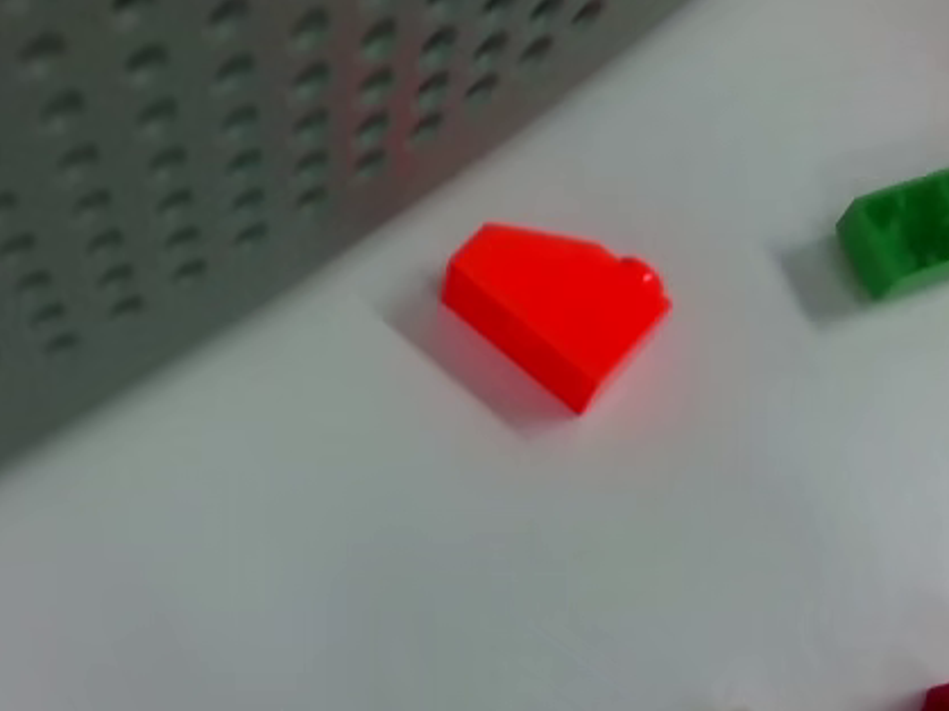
If I add a logo on one half, which half makes it overlap the green block at (922,232), left or right?
Answer:
Right.
In a horizontally mirrored copy of this shot, the green block at (922,232) sits on which side of the red block at (565,306), left or right?
Answer:
Left.
